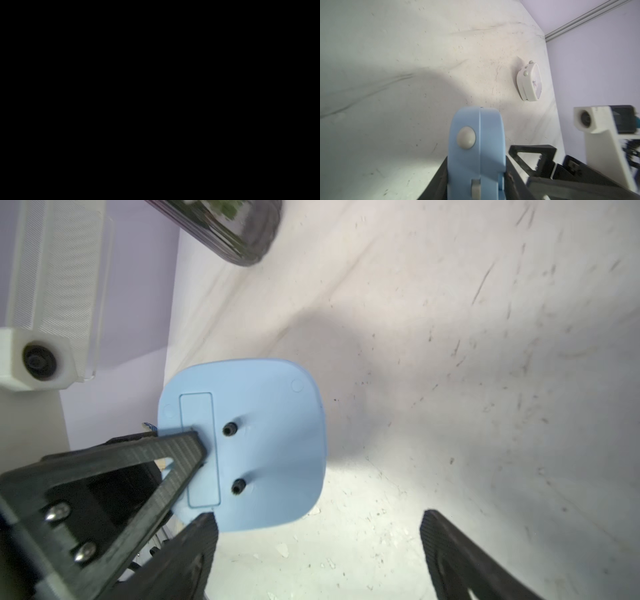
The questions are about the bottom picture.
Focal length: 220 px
For the fingertips to be even with the alarm located at (263, 442), the arm must advance 33 mm.
The gripper's vertical error to the alarm located at (263, 442), expressed in its own frame, is 14 mm up.
The lateral correction needed for the alarm located at (263, 442) is to the left.
Projected onto the approach axis, the distance from the fingertips to the shut rectangular cover located at (204, 483) comes to 24 mm.
Horizontally, the shut rectangular cover located at (204, 483) is offset from the gripper to the left.
